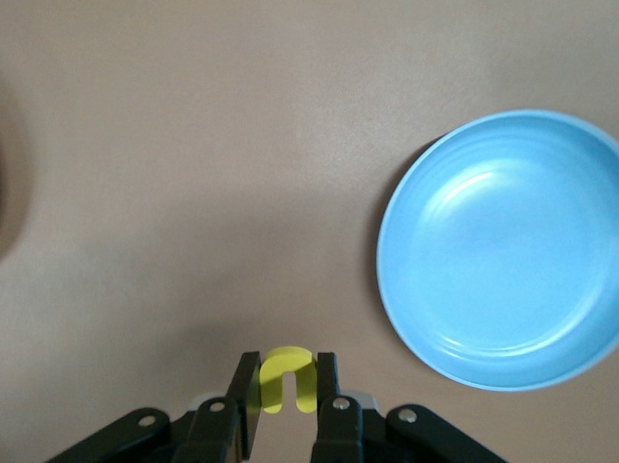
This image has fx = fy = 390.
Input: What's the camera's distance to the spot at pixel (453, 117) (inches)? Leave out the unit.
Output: 11.0
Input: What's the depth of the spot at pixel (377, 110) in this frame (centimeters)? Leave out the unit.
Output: 27.8
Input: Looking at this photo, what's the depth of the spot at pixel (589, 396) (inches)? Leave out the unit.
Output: 12.0
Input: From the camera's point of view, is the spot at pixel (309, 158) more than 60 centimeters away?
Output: Nope
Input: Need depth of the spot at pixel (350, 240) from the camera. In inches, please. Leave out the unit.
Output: 11.3
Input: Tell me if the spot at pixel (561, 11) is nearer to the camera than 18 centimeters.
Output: Nope
